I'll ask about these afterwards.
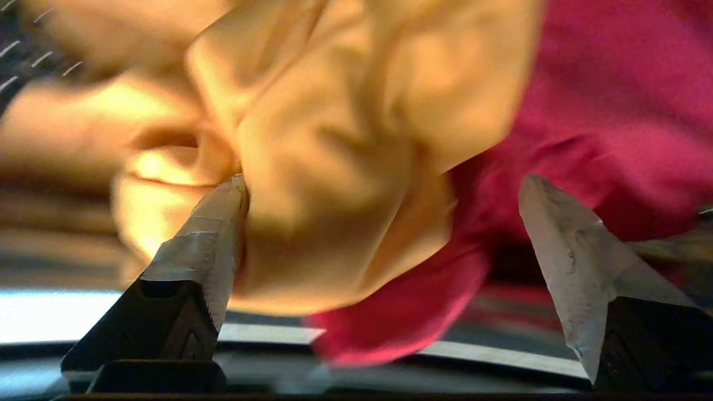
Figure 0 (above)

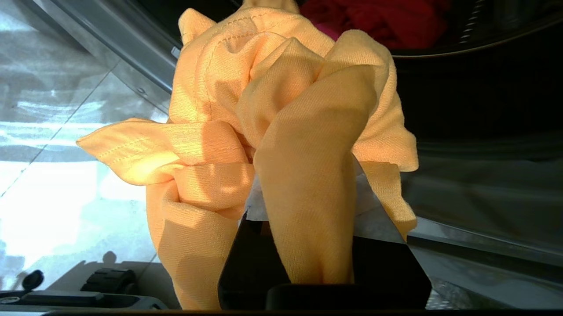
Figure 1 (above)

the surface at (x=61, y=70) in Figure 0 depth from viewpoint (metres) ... 0.122
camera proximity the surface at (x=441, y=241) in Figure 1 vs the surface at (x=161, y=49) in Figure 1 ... surface at (x=161, y=49) in Figure 1
